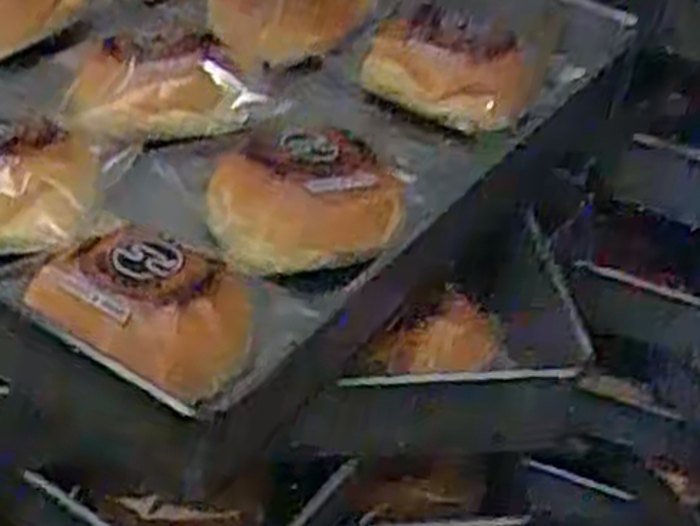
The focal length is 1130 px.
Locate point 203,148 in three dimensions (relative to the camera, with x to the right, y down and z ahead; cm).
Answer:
(-7.4, -5.8, 57.1)

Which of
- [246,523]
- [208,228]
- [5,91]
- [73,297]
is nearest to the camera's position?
[73,297]

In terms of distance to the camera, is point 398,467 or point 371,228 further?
point 371,228

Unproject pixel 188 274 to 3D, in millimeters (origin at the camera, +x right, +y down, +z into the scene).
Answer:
(-69, 5, 477)

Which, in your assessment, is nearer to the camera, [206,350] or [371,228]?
[206,350]

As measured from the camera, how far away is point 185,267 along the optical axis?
0.48 m

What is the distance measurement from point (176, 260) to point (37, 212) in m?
0.07

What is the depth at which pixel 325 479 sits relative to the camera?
19.28 inches

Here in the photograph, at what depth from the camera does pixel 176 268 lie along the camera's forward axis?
474 millimetres

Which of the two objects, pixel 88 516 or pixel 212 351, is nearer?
pixel 212 351

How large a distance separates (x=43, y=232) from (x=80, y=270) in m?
0.04

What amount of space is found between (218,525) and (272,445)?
2.55 inches

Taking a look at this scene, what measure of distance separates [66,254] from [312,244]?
129 mm

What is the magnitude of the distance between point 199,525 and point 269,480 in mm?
49

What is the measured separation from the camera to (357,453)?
1.560 ft

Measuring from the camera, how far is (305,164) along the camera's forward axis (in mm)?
533

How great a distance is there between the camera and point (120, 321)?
45.1 cm

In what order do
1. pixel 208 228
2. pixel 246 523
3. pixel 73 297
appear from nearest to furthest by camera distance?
pixel 73 297 → pixel 246 523 → pixel 208 228

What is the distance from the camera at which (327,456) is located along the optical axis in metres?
0.48

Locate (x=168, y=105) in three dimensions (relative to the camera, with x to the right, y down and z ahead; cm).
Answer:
(-9.3, -8.1, 57.8)

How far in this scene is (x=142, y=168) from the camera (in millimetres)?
580

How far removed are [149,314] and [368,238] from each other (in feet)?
0.43

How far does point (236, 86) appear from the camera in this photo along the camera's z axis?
0.60 meters
